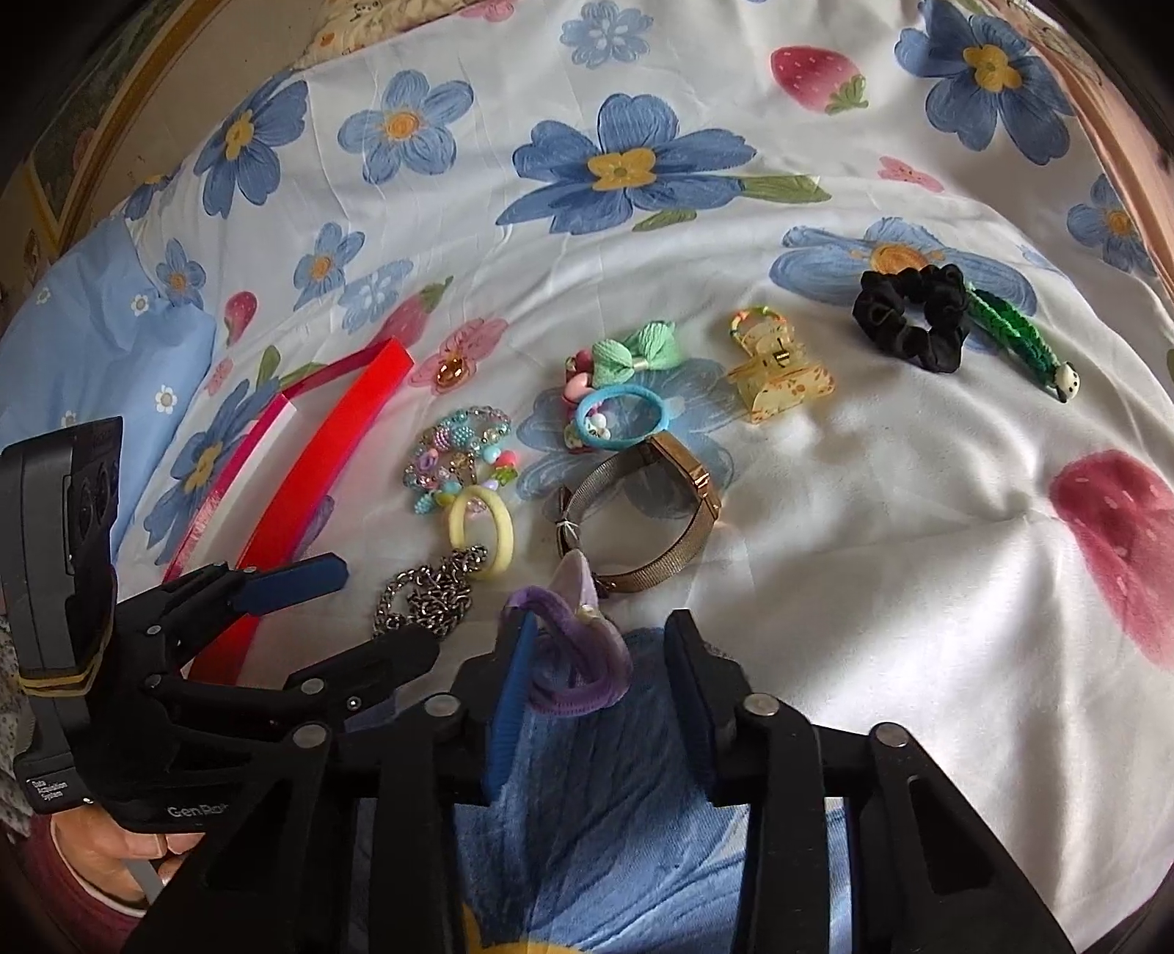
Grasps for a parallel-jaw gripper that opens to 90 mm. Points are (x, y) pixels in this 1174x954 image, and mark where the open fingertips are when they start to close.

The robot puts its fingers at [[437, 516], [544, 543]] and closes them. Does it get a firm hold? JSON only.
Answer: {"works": true}

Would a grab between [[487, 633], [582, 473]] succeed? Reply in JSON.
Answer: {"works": false, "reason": "slips"}

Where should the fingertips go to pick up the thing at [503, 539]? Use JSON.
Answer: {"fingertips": [[437, 584], [521, 487]]}

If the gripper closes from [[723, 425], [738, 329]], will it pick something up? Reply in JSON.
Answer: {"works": false, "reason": "slips"}

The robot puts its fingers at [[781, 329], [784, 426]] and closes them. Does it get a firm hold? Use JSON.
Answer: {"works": true}

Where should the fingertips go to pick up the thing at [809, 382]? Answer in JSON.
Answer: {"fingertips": [[726, 379], [809, 353]]}

